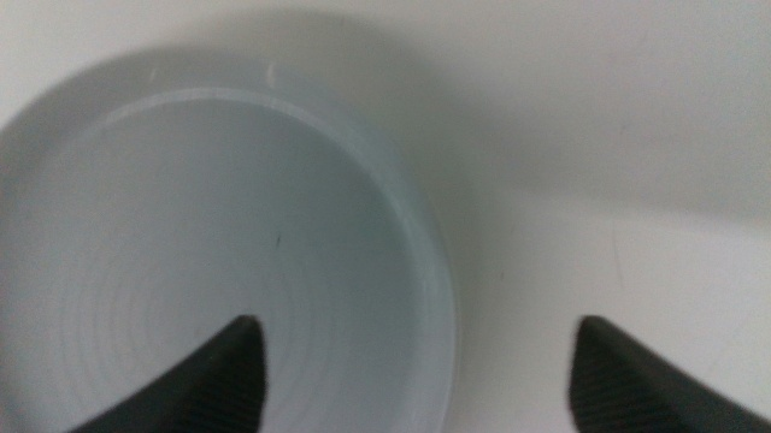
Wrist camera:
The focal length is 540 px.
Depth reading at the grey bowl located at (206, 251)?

18.6 centimetres

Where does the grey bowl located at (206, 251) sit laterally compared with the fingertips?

6.7 centimetres to the left

